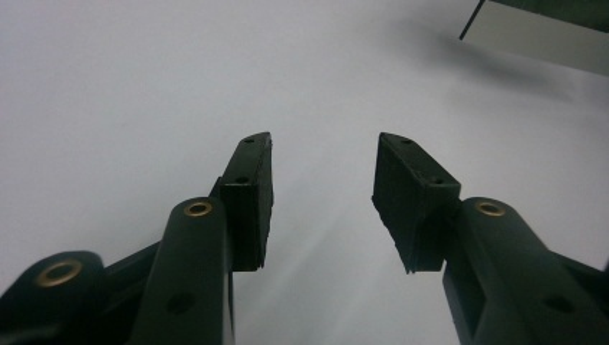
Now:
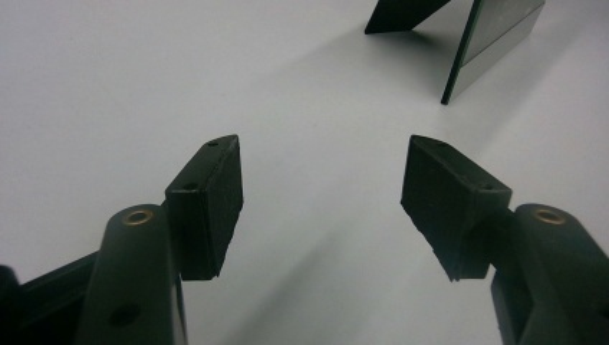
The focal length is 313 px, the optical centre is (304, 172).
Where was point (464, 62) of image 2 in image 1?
moved
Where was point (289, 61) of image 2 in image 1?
[207, 80]
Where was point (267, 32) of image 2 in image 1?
[184, 45]
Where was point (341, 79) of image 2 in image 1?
[265, 102]
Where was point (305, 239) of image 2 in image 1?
hidden
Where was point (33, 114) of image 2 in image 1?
out of view
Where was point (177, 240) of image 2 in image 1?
on the gripper
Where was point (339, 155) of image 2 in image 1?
hidden
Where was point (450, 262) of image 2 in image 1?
on the gripper
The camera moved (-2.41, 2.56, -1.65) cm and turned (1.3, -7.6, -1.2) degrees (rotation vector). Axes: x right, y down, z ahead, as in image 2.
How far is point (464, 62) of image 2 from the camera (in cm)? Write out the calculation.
In image 1: it moved, so can't triangulate
Depth by eye ≈ 20.9 cm
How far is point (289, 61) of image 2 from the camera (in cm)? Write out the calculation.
In image 1: (207, 80)
Lens distortion: small
Corrected for the turn = (207, 80) rotated by (-1.3, 7.6, 1.2) degrees = (253, 89)
Disparity in x = 253 - 289 = -36 px
Pixels from centre = 253 - 304 = -51 px
Depth = (focal length × move right - pixels from centre × move ahead) / disparity = (313 × (-2.41) - (-51) × (-1.65)) / (-36) = (-754.33 - 84.15) / (-36) = -838.48 / (-36) = 23.3 cm
